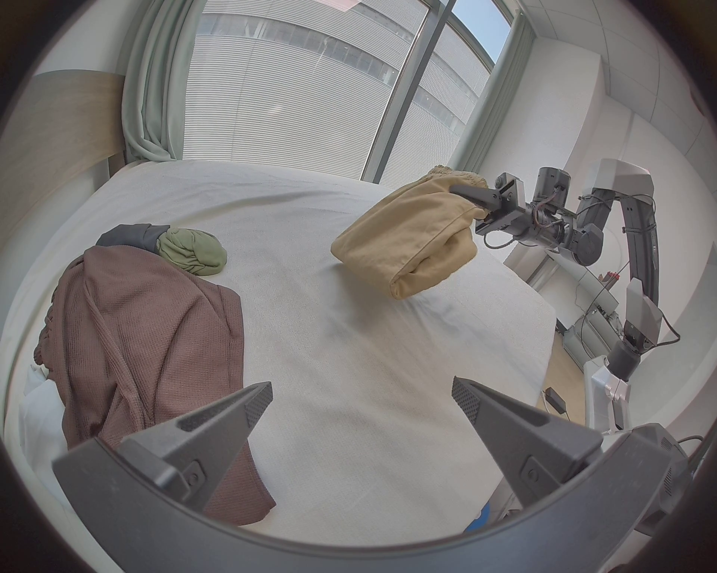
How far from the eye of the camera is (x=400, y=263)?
0.203m

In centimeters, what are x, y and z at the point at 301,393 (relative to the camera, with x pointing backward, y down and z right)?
(-20.1, 12.3, -6.5)

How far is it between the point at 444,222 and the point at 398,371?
209 millimetres

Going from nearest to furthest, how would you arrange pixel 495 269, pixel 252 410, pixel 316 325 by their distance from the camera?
1. pixel 252 410
2. pixel 316 325
3. pixel 495 269

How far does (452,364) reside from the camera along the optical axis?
30.4cm

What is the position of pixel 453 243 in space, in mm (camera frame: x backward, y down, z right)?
(-201, -48, 106)

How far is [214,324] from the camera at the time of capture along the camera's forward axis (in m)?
0.200

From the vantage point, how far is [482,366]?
31.8 centimetres

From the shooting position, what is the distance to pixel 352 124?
110.0 cm

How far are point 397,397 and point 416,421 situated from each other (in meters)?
0.041

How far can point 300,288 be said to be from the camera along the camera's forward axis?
1.053 ft

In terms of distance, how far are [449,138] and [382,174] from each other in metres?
0.754

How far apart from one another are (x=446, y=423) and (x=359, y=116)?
5.314 ft

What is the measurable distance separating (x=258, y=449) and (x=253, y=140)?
1375mm

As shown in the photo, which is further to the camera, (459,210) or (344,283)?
(344,283)

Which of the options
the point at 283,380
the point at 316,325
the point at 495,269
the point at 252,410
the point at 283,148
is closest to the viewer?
the point at 252,410

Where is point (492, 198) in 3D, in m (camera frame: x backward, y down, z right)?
(-0.234, -0.131, 0.198)

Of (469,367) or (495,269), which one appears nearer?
(469,367)

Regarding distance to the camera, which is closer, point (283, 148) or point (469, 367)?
point (469, 367)

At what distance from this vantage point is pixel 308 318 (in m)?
0.284

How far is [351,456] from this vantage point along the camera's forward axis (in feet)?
0.534

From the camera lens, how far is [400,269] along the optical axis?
0.199 m

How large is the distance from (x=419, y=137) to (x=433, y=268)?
163.1 centimetres
